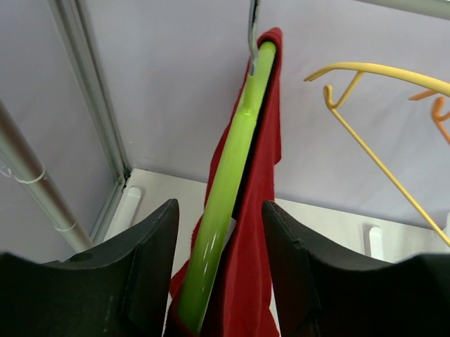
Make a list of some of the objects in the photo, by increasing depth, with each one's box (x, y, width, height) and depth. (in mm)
metal pole: [0, 100, 93, 152]; 201 mm
yellow plastic hanger: [409, 90, 41, 55]; 408 mm

